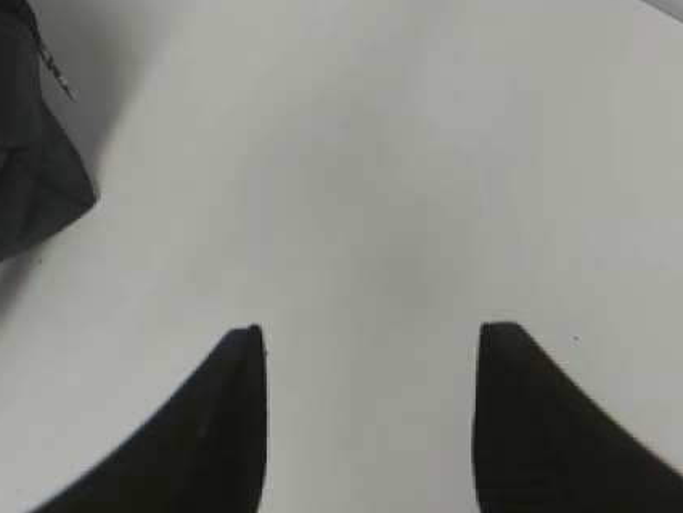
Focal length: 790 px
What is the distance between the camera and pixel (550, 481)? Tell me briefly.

Looking through the camera, pixel (550, 481) is about 0.084m away.

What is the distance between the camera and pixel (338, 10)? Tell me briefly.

Looking through the camera, pixel (338, 10) is about 0.462m away.

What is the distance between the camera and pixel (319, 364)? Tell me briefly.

Looking through the camera, pixel (319, 364) is about 0.430m away.

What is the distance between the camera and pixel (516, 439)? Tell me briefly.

Looking through the camera, pixel (516, 439) is about 0.097m away.

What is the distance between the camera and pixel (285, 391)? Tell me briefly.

Looking through the camera, pixel (285, 391) is about 0.425m away.

